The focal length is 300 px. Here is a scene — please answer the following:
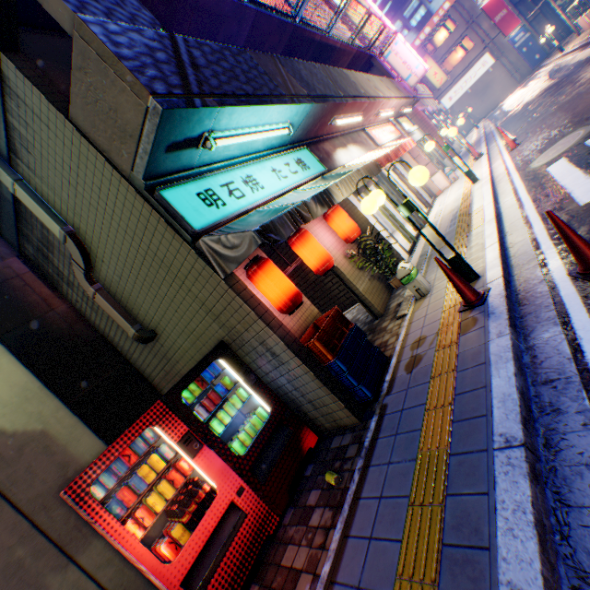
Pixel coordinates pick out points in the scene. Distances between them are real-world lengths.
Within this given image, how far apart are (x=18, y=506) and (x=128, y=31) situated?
17.3 ft

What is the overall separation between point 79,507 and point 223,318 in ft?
7.99

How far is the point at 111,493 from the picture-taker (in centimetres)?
338

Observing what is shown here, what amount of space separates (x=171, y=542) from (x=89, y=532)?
1.09m

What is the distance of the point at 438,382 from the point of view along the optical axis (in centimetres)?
339

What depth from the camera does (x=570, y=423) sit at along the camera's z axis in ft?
7.29

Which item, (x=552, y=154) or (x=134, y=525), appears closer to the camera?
(x=134, y=525)

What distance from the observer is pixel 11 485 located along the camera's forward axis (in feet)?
10.3

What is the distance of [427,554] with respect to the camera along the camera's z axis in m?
2.05

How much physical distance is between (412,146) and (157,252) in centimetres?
1018

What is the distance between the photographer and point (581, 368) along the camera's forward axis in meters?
2.51

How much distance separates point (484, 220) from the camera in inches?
257

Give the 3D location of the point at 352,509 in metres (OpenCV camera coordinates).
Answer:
(0.56, 2.09, 2.88)

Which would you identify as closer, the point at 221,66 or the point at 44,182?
the point at 221,66

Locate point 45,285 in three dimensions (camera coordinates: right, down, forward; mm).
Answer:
(-5475, -213, 6477)

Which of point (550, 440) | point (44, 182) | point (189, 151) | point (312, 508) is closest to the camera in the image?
point (550, 440)

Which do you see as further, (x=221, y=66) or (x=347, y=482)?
(x=221, y=66)

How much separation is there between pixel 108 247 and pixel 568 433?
19.3 feet

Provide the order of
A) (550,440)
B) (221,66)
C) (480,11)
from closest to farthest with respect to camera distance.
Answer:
(550,440)
(221,66)
(480,11)

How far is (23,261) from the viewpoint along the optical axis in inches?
254

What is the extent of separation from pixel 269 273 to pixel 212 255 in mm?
866

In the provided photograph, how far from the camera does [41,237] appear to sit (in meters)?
5.64

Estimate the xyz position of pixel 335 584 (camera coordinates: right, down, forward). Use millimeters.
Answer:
(325, 2351, 2393)
